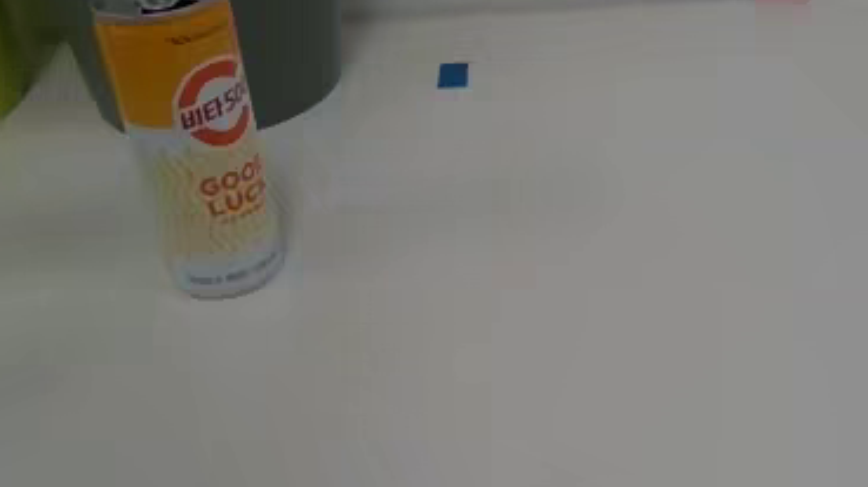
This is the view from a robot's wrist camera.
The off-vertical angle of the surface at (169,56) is 0 deg.
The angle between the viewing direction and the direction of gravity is 55 deg.
